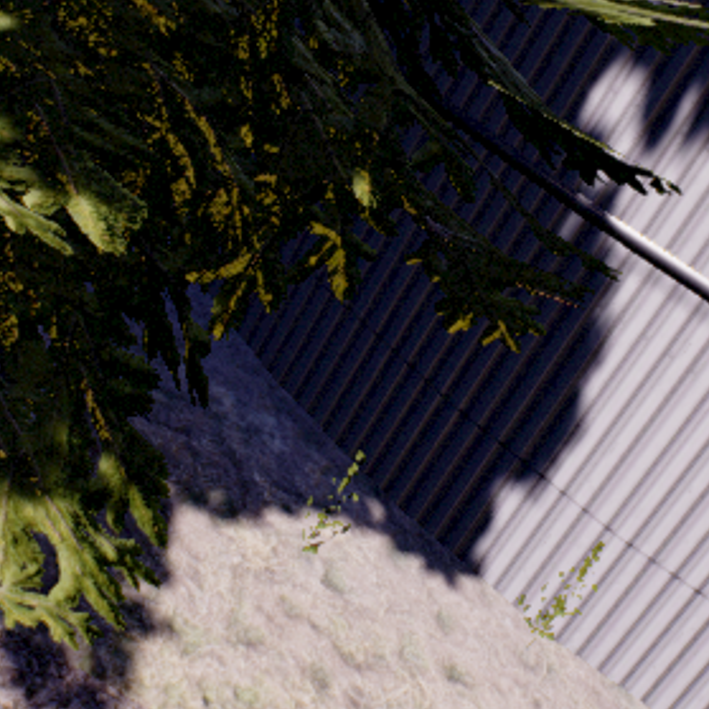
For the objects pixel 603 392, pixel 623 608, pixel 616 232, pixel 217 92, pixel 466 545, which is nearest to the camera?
pixel 217 92

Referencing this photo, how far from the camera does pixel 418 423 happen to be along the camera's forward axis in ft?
21.3

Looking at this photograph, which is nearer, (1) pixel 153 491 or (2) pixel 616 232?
(1) pixel 153 491

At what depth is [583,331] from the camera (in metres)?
5.64

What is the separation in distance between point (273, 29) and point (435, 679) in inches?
160

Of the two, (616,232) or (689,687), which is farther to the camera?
(689,687)

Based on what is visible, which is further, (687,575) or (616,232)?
(687,575)

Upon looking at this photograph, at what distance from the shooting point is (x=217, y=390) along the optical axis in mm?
6793

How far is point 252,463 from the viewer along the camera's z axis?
6315mm

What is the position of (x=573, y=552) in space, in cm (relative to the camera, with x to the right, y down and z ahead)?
(161, 137, 610)

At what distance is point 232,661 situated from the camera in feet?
16.3

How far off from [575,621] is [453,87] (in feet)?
13.2

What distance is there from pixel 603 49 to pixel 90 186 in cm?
348

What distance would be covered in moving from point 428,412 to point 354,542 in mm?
1055

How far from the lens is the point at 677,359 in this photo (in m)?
5.38

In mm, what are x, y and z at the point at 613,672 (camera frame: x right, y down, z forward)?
(1920, 2230, 6276)

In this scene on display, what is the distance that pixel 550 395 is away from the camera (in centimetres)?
588

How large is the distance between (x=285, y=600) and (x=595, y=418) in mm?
2355

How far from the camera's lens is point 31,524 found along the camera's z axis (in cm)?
398

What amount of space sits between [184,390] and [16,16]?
3.18 metres

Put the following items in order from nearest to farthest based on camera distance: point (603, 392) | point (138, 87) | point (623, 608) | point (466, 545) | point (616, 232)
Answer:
1. point (138, 87)
2. point (616, 232)
3. point (603, 392)
4. point (623, 608)
5. point (466, 545)

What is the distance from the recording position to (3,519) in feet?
12.9

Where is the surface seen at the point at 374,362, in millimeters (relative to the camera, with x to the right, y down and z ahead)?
(194, 11, 6635)
